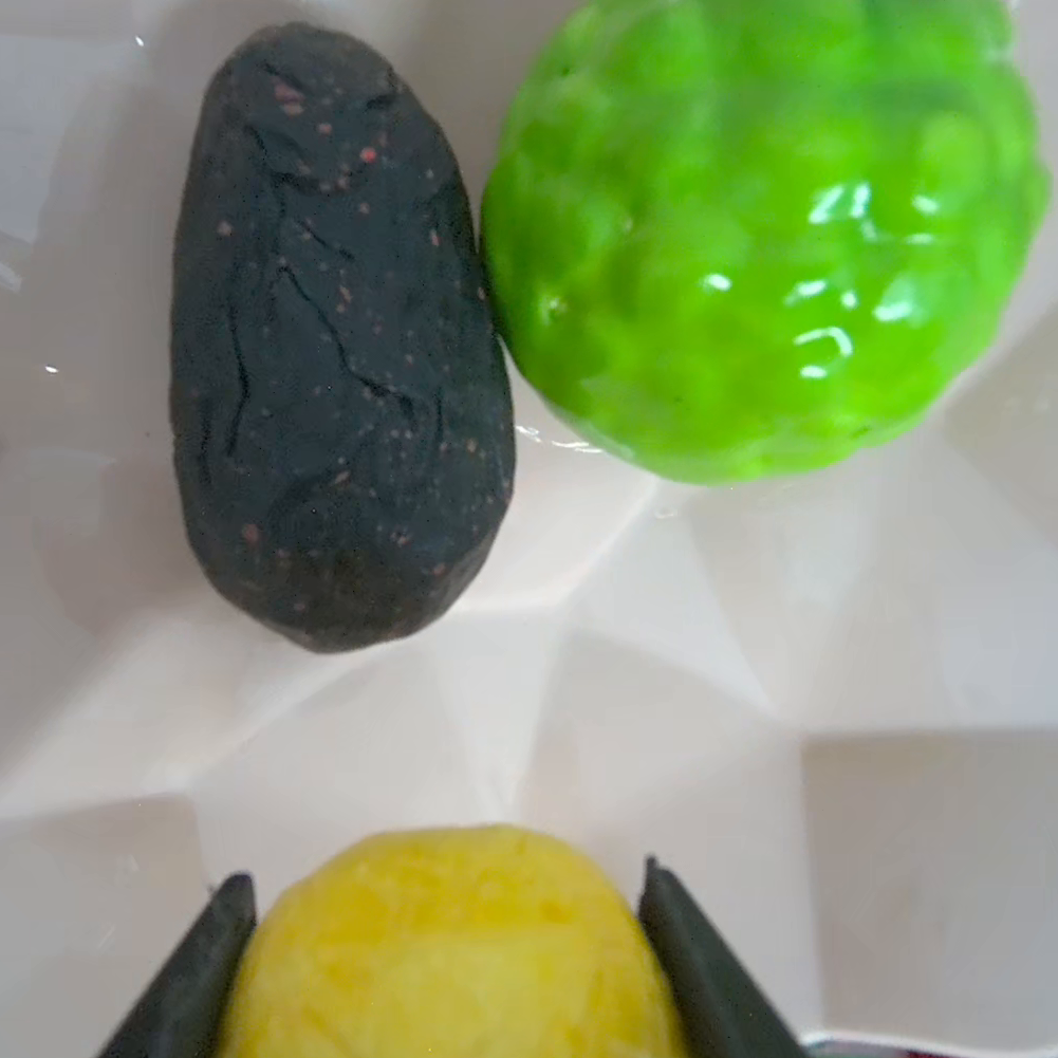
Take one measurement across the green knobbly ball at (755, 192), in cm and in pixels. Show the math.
Real size ~ 7.1 cm
Edges: (541, 56), (989, 341)
Size in pixels = sqrt((989 - 541)**2 + (341 - 56)**2) = 531 px
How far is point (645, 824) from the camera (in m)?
0.14
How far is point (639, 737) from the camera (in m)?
0.15
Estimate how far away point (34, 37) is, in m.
0.11
